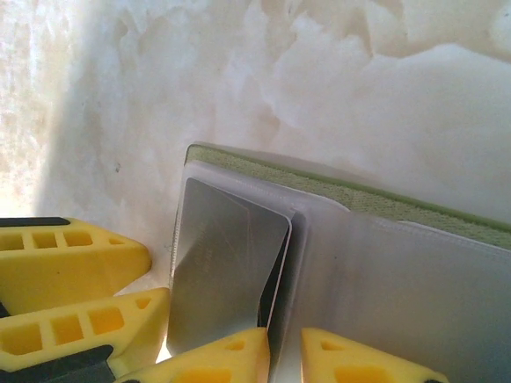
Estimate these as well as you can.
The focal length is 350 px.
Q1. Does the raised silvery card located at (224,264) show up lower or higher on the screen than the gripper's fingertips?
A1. The raised silvery card located at (224,264) is higher in the picture.

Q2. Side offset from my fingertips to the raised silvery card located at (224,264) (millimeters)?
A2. 21 mm to the left or so.

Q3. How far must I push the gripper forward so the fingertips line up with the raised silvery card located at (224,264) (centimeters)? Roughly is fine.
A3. About 4 cm along the axis.

